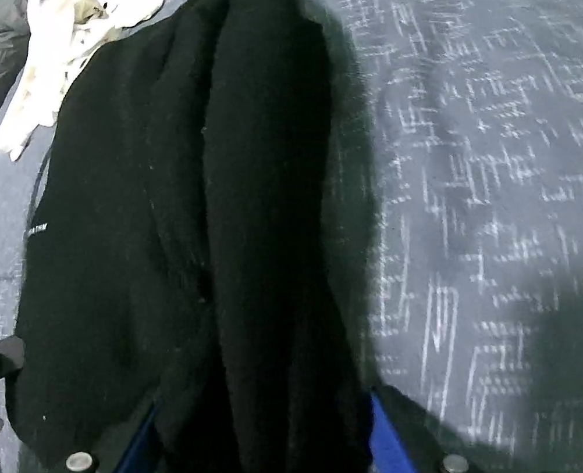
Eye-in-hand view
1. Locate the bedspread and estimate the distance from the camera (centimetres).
[530, 163], 10 cm
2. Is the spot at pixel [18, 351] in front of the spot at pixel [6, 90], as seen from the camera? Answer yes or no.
Yes
